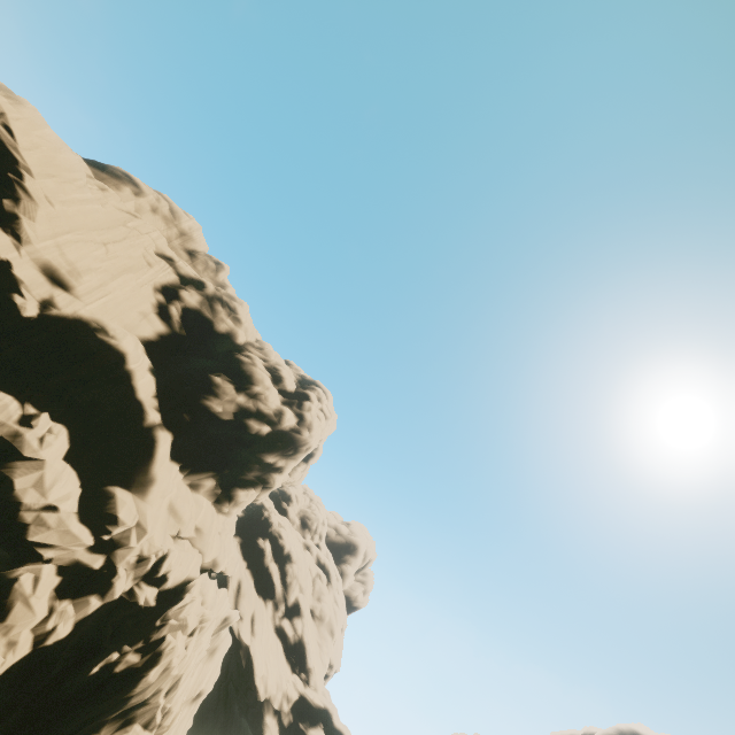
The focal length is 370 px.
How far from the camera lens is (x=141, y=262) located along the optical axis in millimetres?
29344

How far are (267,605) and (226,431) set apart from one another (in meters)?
25.4

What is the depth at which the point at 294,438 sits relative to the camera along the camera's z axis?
3173cm

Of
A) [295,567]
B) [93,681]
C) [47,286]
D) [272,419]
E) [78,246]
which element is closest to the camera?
[93,681]

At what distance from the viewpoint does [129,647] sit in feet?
57.5

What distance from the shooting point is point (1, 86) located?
21578 millimetres

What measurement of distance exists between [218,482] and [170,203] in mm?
28300

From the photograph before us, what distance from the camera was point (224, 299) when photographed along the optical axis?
118 ft

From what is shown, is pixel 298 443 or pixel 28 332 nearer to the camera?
pixel 28 332

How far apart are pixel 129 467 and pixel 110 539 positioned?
166 inches

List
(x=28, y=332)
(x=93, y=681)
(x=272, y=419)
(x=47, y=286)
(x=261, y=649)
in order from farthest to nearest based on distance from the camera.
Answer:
(x=261, y=649) > (x=272, y=419) > (x=47, y=286) > (x=28, y=332) > (x=93, y=681)

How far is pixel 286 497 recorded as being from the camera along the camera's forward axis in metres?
59.7

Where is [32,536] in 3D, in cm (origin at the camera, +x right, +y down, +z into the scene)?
(-1475, 746, 1619)

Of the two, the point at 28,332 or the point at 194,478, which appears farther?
the point at 194,478

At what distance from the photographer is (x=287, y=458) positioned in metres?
32.2

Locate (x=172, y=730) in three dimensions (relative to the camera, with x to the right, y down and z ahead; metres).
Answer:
(-13.44, 25.10, 25.38)

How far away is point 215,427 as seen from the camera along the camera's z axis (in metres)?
27.4

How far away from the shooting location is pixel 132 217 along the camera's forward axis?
1216 inches

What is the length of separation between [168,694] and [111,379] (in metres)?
17.6

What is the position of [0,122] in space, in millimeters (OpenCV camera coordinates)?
(-19688, -13156, 19719)

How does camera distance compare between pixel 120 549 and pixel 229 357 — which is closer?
pixel 120 549

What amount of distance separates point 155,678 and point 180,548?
20.1 ft

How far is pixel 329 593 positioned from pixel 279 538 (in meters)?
10.6
